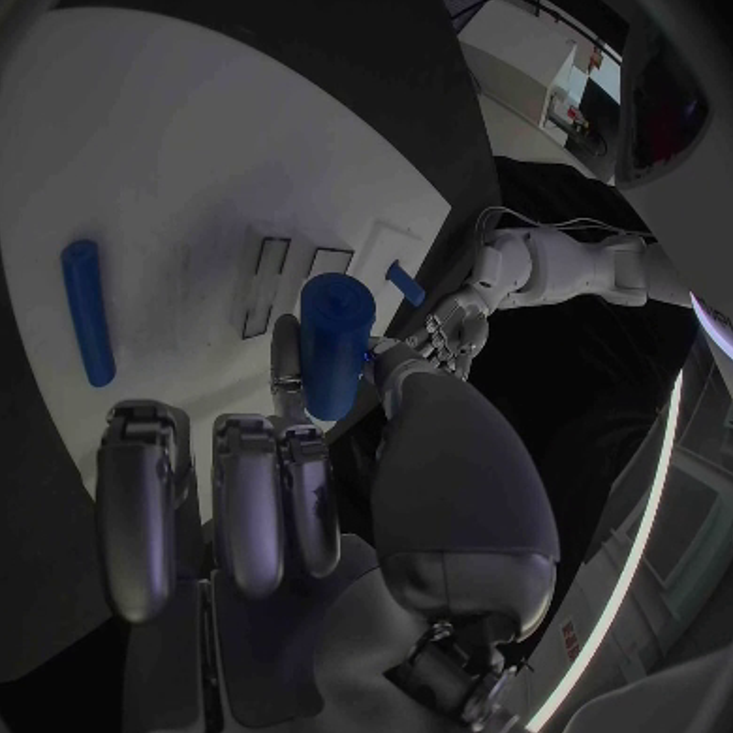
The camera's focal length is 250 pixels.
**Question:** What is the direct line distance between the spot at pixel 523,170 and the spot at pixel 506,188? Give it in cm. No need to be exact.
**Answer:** 15

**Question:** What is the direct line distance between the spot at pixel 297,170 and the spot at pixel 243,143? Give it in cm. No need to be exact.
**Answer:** 4

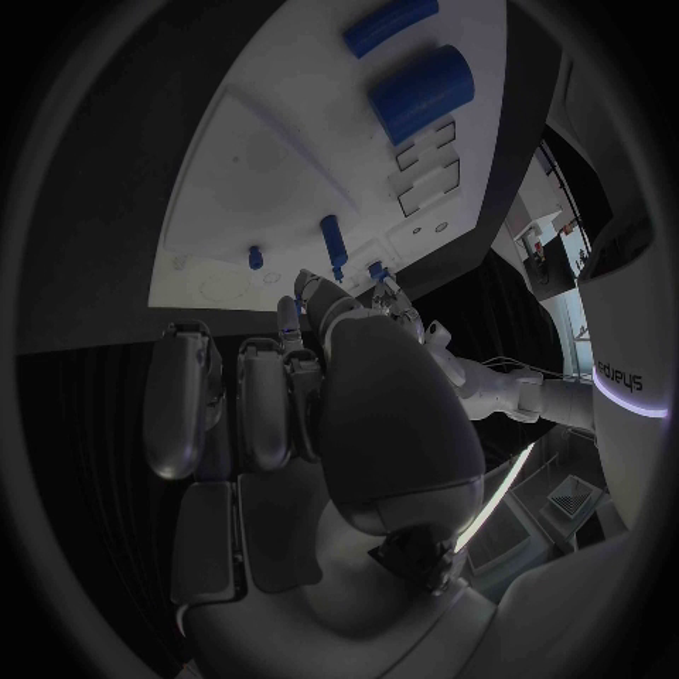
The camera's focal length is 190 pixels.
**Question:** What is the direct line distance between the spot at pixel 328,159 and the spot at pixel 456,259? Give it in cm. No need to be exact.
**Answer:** 47

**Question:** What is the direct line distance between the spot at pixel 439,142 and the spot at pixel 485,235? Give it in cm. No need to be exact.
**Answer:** 38

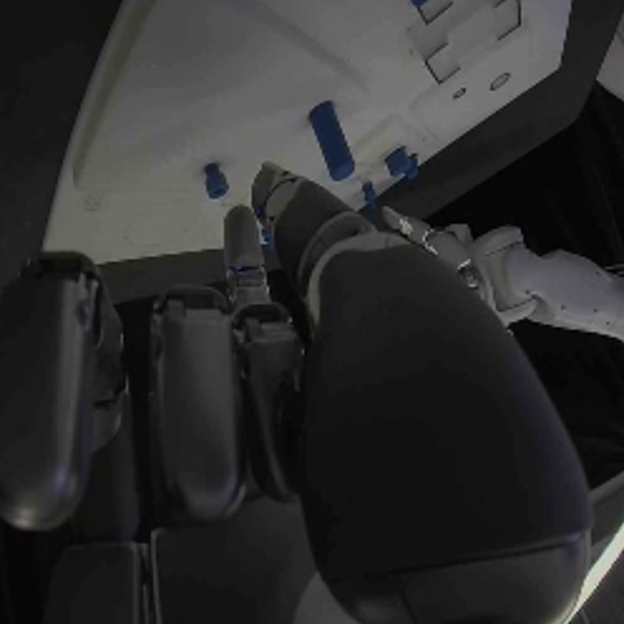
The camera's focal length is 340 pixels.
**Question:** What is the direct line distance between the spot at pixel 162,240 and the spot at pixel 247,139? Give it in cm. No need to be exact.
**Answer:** 13

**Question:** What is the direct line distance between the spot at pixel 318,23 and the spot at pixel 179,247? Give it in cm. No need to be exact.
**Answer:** 21

